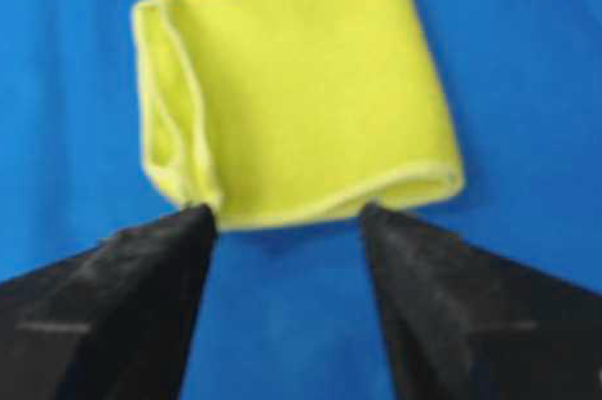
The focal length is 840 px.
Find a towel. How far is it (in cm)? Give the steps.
Position in the image: (293, 107)
Opposite edges: (141, 122), (437, 75)
Apparent size = √((437 - 141)² + (122 - 75)²) = 300 px
Actual size ≈ 14.5 cm
Distance = focal length × actual size / apparent size = 840 × 14.5 / 300 = 40.6 cm
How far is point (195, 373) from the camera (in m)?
0.345
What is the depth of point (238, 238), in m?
0.381
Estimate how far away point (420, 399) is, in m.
0.122
